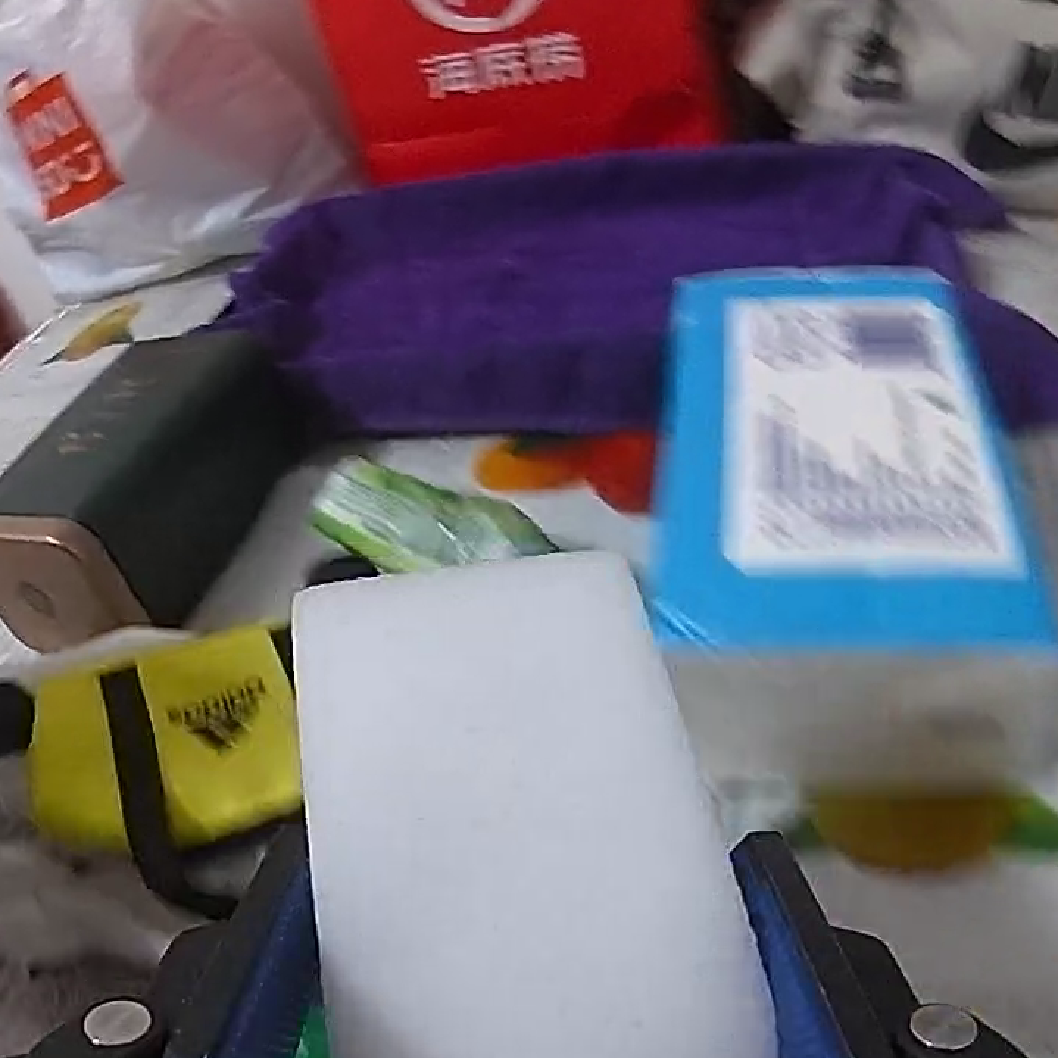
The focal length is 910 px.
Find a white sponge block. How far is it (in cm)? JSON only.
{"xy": [531, 929], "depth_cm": 10.1}
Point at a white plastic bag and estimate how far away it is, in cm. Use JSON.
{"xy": [147, 139], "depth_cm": 45.6}
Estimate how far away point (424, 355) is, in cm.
32.4
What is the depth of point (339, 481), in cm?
25.2
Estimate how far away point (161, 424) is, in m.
0.286
